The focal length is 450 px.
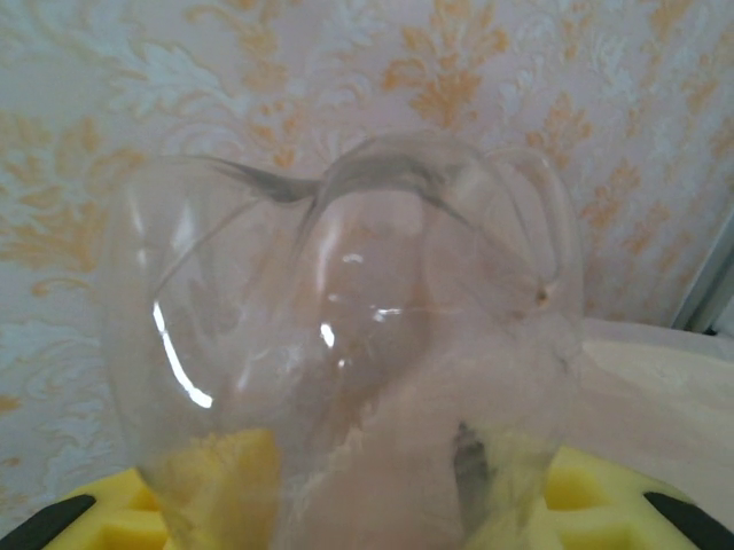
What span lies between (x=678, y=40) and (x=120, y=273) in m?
0.292

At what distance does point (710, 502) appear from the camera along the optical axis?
20.6 centimetres

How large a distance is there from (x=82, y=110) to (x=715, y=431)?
257mm

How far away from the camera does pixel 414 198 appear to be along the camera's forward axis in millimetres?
196

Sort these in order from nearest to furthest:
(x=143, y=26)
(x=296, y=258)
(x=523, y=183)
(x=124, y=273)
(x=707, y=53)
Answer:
(x=143, y=26) → (x=124, y=273) → (x=296, y=258) → (x=523, y=183) → (x=707, y=53)

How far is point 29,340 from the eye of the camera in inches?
5.55

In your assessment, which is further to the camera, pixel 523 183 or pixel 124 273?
pixel 523 183

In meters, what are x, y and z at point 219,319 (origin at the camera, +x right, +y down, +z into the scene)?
(-0.049, 0.015, 0.156)

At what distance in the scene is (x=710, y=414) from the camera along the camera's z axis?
0.606 feet

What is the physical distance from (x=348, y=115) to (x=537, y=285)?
0.193 meters

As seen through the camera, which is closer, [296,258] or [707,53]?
[296,258]

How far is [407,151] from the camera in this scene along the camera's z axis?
0.599 ft

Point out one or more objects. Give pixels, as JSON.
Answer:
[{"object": "clear plastic bottle", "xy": [344, 332]}]

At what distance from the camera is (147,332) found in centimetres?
15.0

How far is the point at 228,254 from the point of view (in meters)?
0.155

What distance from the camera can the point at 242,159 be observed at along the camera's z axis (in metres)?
0.147

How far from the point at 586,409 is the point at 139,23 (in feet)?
0.721

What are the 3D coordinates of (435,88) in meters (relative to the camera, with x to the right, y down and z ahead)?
(0.028, -0.072, 0.171)
